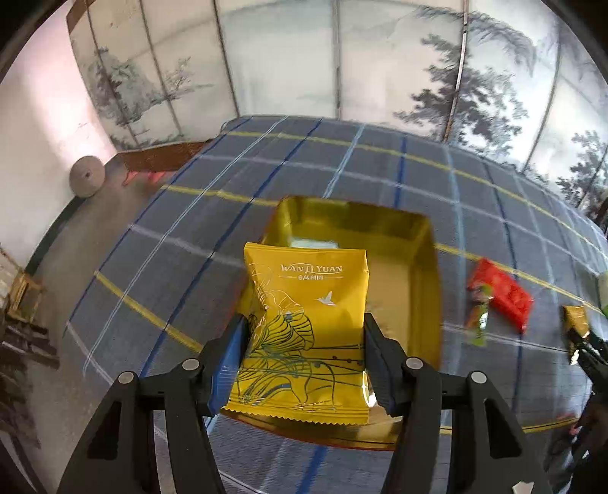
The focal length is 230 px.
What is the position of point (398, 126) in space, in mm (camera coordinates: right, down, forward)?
(410, -566, 828)

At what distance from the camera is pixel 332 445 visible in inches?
4.87

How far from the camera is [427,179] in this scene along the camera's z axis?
1.149ft

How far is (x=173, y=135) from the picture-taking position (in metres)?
1.21

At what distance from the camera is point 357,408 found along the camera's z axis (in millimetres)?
86

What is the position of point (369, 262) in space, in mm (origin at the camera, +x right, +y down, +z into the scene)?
(77, 4, 263)

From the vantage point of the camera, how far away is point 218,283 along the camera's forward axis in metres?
0.26

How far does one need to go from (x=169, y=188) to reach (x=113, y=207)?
1.80 meters

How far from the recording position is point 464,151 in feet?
1.38

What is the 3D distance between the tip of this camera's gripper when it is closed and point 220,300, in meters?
0.15

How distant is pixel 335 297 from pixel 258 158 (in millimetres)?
383

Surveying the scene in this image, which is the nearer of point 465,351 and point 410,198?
point 465,351

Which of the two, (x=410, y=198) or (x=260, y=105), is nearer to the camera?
(x=410, y=198)

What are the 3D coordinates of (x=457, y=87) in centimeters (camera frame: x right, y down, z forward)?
(58.7, -64.7, 56.1)

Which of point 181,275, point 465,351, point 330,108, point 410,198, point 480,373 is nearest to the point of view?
point 480,373

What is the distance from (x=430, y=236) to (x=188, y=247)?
302 millimetres

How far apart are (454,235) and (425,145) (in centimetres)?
27.2

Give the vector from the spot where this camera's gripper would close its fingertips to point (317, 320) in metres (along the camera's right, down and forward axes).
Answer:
(0.007, -0.007, -0.028)

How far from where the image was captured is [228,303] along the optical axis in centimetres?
24.5

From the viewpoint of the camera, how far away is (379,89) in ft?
2.40

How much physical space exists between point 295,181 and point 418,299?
9.97 inches

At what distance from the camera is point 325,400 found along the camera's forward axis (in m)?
0.09

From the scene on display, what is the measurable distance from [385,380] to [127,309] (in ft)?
1.04

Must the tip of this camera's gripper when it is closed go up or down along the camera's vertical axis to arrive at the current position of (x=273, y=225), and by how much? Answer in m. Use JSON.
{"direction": "up", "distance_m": 0.070}

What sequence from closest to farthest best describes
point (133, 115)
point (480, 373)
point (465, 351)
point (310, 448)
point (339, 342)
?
point (480, 373)
point (339, 342)
point (310, 448)
point (465, 351)
point (133, 115)

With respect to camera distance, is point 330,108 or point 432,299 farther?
point 330,108

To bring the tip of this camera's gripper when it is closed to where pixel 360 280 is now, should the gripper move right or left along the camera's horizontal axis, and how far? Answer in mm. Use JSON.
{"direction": "right", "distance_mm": 29}
